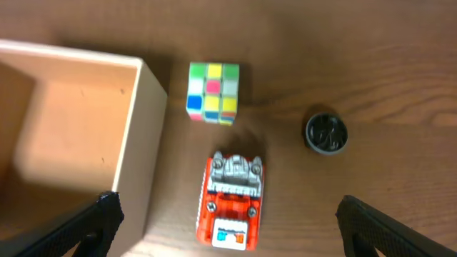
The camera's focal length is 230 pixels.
if the hand moves 0.3 m straight ahead, does it still fall short of the multicoloured cube
Answer yes or no.
No

Tell me whether the multicoloured cube is left or right of the end effector.
Left

Does the extended centerline of the gripper come within 0.04 m of the orange toy? Answer yes or no.
No

From the fingertips, how far forward (along the gripper axis) is the orange toy?
Around 0.111 m

